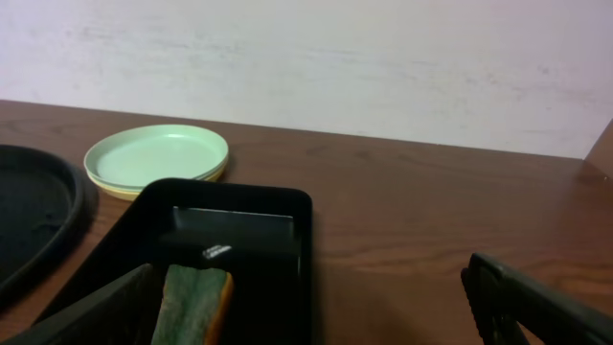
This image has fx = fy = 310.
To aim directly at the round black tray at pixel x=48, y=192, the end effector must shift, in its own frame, down.
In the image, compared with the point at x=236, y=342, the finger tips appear higher.
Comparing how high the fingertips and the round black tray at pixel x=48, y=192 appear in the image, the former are lower.
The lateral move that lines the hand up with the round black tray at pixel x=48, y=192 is 31.0 cm to the left.
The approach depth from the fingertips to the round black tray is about 25.3 cm.
